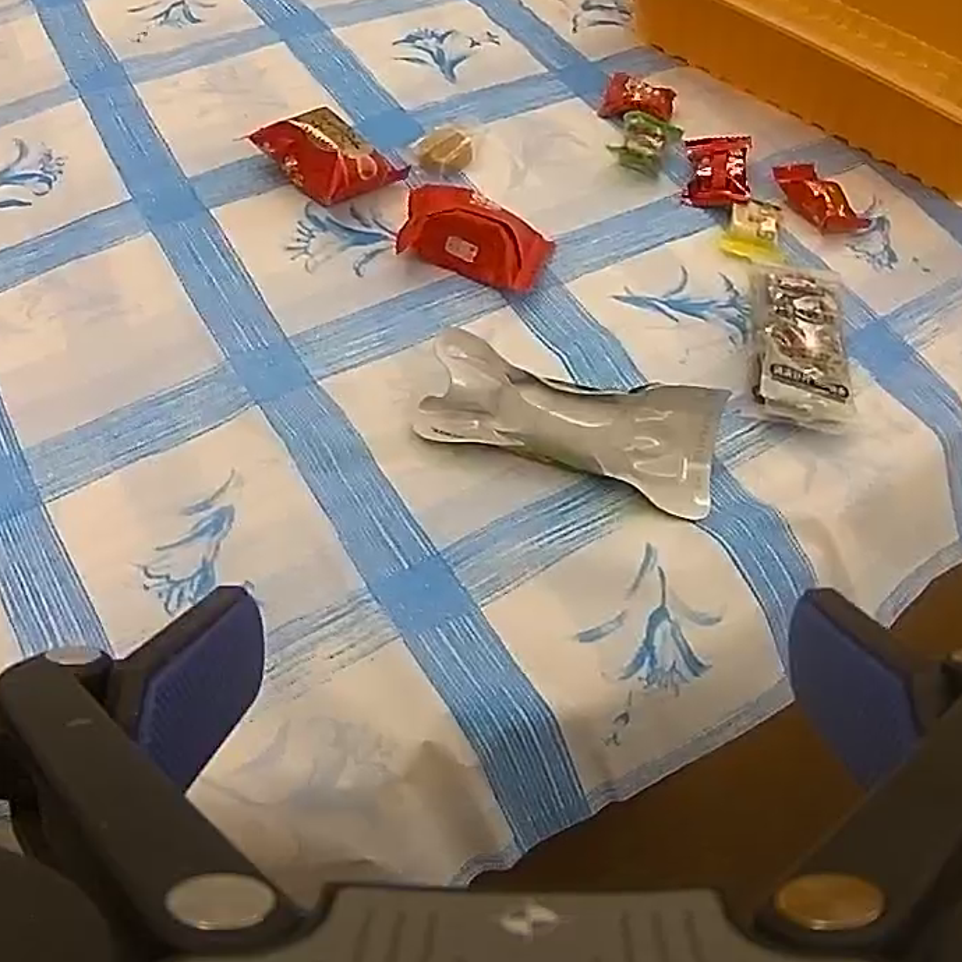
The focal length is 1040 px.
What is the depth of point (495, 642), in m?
0.334
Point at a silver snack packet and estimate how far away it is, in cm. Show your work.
Location: (650, 434)
Edges: (435, 391), (712, 457)
Size in the image = sqrt((712 - 435)^2 + (457 - 391)^2) = 285 px
Actual size: about 10.6 cm
Distance from the camera = focal length * actual size / size in the image = 1040 * 10.6 / 285 = 38.7 cm
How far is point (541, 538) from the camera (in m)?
0.363
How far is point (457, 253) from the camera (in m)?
0.438
